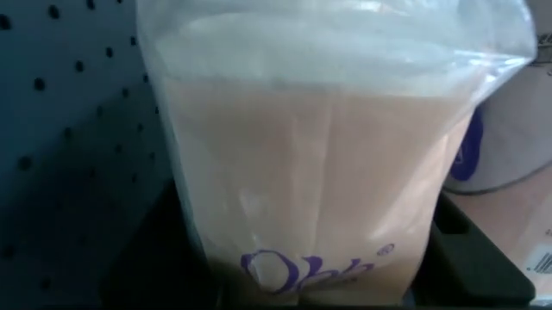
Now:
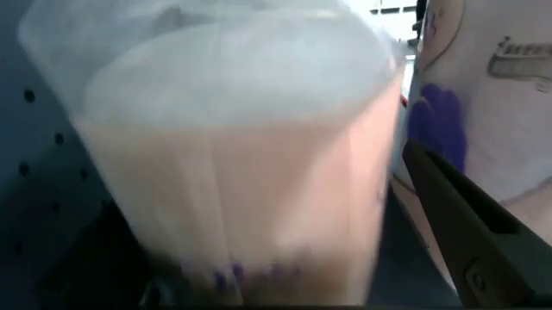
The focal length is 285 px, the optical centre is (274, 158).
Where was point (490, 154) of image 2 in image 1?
[508, 127]
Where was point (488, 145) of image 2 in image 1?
[508, 119]
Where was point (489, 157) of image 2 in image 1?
[507, 130]
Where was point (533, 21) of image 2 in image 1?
out of view
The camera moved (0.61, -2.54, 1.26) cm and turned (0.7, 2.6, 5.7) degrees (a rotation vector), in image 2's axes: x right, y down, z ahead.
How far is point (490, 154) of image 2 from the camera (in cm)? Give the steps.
In image 1: (508, 127)
Lens distortion: small
With the camera's turn undone = (508, 127) rotated by (-0.7, -2.6, -5.7) degrees = (483, 110)
Parallax in y = 110 − 154 = -44 px
Pixels from centre = 110 − 158 = -48 px
Depth = (focal length × move down − pixels from centre × move ahead) / parallax = (285 × (-2.54) − (-48) × 1.26) / (-44) = (-723.9 − (-60.48)) / (-44) = -663.42 / (-44) = 15.1 cm
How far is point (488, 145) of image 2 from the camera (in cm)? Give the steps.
In image 1: (508, 119)
Lens distortion: small
With the camera's turn undone = (508, 119) rotated by (-0.7, -2.6, -5.7) degrees = (482, 102)
Parallax in y = 102 − 145 = -43 px
Pixels from centre = 102 − 158 = -56 px
Depth = (focal length × move down − pixels from centre × move ahead) / parallax = (285 × (-2.54) − (-56) × 1.26) / (-43) = (-723.9 − (-70.56)) / (-43) = -653.34 / (-43) = 15.2 cm
